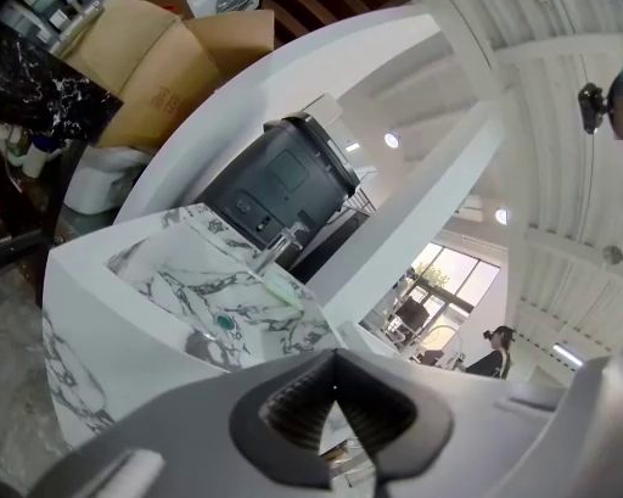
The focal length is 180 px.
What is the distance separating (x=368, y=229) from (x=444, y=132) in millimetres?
5359

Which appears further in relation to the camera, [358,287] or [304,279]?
[304,279]

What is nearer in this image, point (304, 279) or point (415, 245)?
point (415, 245)

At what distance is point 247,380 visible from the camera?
6.8 centimetres

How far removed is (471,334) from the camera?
11.552 feet

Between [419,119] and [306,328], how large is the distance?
6322mm

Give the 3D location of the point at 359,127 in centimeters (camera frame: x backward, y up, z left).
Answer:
(-478.8, 360.7, -134.4)

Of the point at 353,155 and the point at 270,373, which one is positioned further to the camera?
the point at 353,155

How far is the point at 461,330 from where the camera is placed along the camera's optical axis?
378.6 cm

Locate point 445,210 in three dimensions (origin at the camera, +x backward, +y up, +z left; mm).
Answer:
(-722, 192, -619)

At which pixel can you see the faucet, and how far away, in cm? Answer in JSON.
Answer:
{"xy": [278, 250], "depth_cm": 48.3}

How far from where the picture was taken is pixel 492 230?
418.4 centimetres

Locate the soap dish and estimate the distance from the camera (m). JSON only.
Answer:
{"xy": [280, 289], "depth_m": 0.504}

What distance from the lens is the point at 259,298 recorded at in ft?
1.548

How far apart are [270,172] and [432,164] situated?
0.785 metres

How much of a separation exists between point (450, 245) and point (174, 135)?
729.7cm

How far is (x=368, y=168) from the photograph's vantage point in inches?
215.15

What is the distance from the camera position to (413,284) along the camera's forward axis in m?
5.759

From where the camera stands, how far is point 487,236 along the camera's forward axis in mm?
4302
